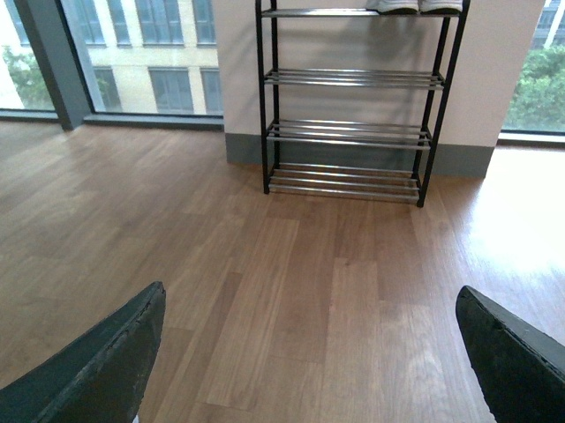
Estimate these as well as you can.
<question>In this photo, does point (x=184, y=323) lie less than 1 meter from the point the shot was taken from?</question>
<answer>yes</answer>
<question>Point (x=388, y=296) closer than point (x=120, y=31)?</question>
<answer>yes</answer>
<question>Is the gap between the camera and point (x=363, y=306) smaller than 0.3 meters?</question>
<answer>no</answer>
<question>What's the distance from my viewpoint to point (x=403, y=300) in meters?</question>
<answer>Maybe 0.760 meters.</answer>
